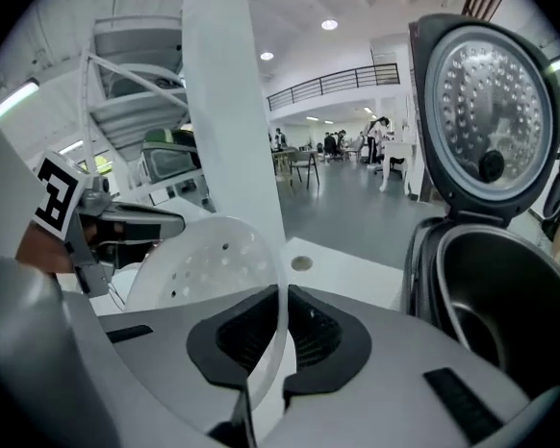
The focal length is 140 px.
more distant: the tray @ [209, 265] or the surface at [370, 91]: The surface at [370, 91]
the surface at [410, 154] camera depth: 142.2 cm
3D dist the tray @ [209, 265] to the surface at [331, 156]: 563.6 cm
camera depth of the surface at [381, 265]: 31.5 cm
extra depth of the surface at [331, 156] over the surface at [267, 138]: 422.7 cm
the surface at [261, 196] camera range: 64.8 cm
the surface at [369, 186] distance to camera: 222.3 cm
